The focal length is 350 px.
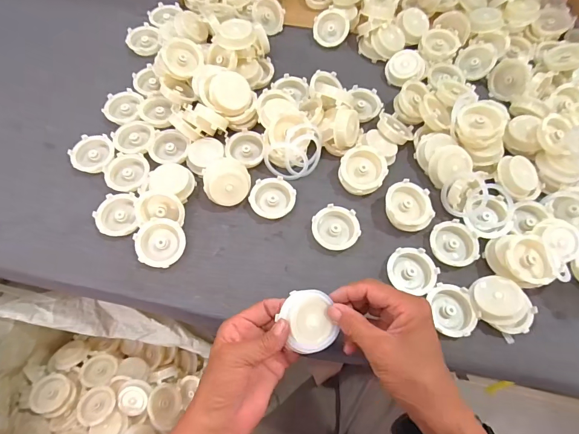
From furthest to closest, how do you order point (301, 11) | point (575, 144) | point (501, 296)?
point (301, 11), point (575, 144), point (501, 296)

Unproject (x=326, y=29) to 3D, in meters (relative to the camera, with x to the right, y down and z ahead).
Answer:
(0.061, -0.313, 0.589)

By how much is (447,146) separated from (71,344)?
0.710 metres

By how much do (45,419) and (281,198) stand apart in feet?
1.774

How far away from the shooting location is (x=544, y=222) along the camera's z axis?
44.6cm

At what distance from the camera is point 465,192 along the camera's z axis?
0.452 metres

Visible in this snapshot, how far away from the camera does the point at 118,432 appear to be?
543 millimetres

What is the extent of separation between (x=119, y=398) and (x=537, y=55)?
885mm

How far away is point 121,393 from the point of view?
22.29 inches

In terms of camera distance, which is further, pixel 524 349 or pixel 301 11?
pixel 301 11

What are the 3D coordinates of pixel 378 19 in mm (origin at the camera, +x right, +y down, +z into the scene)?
(139, -311, 555)

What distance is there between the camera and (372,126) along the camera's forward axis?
51.0cm

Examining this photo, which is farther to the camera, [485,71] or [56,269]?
[485,71]

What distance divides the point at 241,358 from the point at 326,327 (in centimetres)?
8.5

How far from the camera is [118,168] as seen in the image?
1.583ft

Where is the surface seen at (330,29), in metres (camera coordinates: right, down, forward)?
(0.068, -0.312, 0.587)

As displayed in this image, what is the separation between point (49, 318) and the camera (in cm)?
51.7

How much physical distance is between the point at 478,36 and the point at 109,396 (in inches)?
33.28

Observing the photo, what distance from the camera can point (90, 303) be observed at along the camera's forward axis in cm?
54.9

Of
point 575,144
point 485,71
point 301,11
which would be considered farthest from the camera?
point 301,11

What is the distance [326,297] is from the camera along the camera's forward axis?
340 mm

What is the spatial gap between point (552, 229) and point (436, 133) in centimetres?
18.5

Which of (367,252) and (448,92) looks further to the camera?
(448,92)
